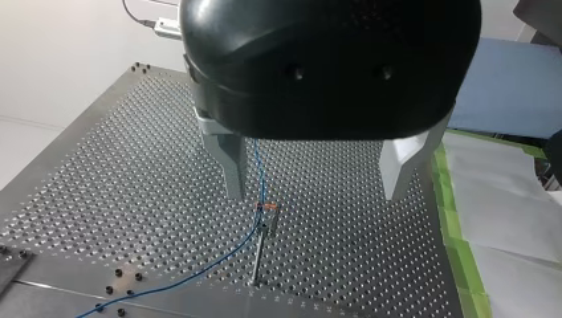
Operator: What distance is there between the point at (506, 122) and the point at (518, 17)?
1: 53 centimeters
2: 6 centimeters
3: 13 centimeters
4: 26 centimeters
Robot: 1
Operator: Please identify which of the point at (506, 122) and the point at (237, 280) is nearest the camera.
1: the point at (237, 280)
2: the point at (506, 122)
Robot: 1
Operator: How much distance lies between the point at (3, 60) and the point at (359, 285), point to point?
1: 122 centimeters
2: 83 centimeters
3: 56 centimeters
4: 181 centimeters
Robot: 4
Operator: Which is closer to the camera if you compare the point at (518, 17) and the point at (359, 285)?
1: the point at (359, 285)
2: the point at (518, 17)
Robot: 1
Operator: What's the distance to the point at (97, 29) from the camera position?
1: 271 centimeters
2: 89 centimeters
3: 155 centimeters
4: 51 centimeters
Robot: 3
Operator: Estimate the real-world distance between the point at (208, 304) and the point at (97, 29).
1: 68 centimeters
2: 545 centimeters
3: 136 centimeters
4: 272 centimeters
Robot: 3
Operator: Verify: the point at (208, 304) has smaller depth from the camera than the point at (3, 60).
1: Yes
2: No
Robot: 1
